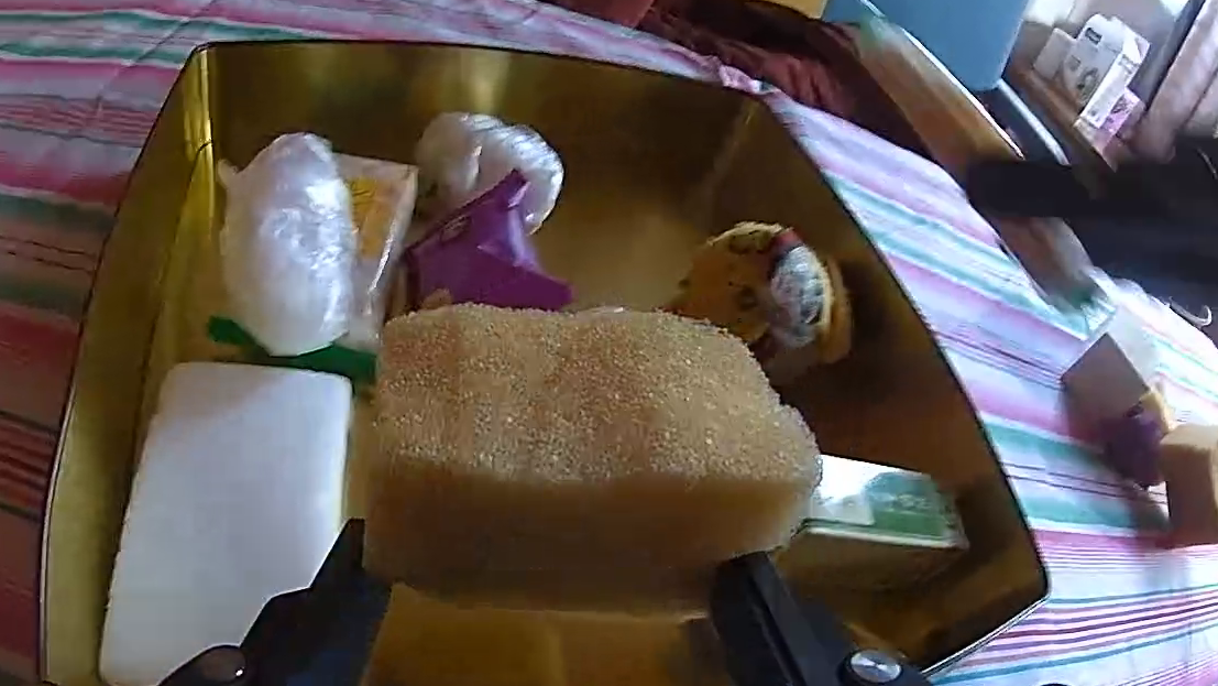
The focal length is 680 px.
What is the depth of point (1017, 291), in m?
0.41
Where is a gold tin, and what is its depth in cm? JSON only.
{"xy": [451, 55], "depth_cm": 27.9}
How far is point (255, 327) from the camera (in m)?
0.17
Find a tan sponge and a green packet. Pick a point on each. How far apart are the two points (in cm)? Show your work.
Tan sponge: pixel (571, 441), depth ~ 9.8 cm
Green packet: pixel (880, 520), depth ~ 18.4 cm
Difference in the image plane ~ 10.6 cm
Depth difference = 18.4 - 9.8 = 8.6 cm
Straight-line distance = sqrt(difference in the image plane**2 + depth difference**2) = sqrt(10.6**2 + 8.6**2) = 13.6 cm
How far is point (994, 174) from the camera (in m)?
0.15
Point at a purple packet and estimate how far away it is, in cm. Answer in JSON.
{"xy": [480, 253], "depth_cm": 21.2}
